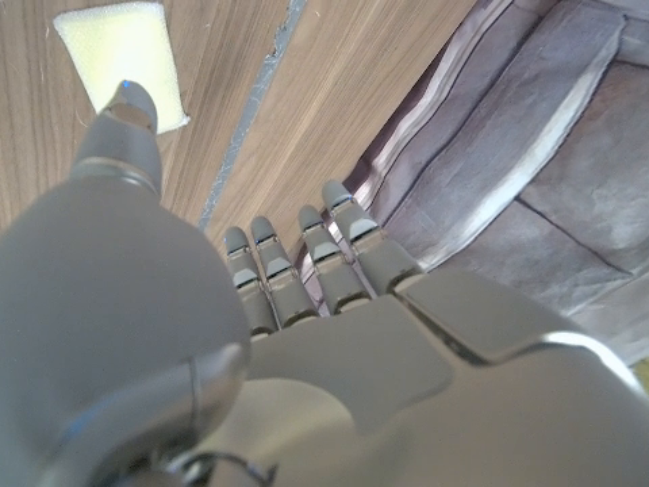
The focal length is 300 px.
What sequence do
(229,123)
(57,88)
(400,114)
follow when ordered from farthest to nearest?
(400,114), (229,123), (57,88)

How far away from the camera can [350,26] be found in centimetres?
35.0

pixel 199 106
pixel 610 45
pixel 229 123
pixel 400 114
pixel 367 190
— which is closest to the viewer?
pixel 199 106

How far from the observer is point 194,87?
0.286 m

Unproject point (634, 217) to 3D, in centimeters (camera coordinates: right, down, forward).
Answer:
(34.1, -2.6, 39.6)

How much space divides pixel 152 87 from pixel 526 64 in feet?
1.510

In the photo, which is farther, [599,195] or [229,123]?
[599,195]

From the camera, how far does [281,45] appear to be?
0.314m

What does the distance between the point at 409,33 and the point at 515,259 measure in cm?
31.2

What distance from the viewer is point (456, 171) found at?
0.501 meters

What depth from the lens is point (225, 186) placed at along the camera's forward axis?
414 mm

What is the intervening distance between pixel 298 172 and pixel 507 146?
29.7cm

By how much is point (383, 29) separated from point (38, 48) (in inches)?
13.75

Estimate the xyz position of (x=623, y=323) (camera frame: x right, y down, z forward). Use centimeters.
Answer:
(30.8, 7.8, 36.6)

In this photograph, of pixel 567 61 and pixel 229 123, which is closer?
pixel 229 123

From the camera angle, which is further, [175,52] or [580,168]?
[580,168]

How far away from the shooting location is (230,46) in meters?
0.281

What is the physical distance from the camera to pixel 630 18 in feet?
1.241

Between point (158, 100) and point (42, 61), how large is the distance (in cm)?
8.7

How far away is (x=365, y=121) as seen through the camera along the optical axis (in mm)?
496

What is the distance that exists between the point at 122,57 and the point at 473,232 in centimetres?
48.8

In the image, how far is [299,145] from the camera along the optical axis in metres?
0.447

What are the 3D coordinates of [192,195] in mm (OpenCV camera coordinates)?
(-182, -60, 389)
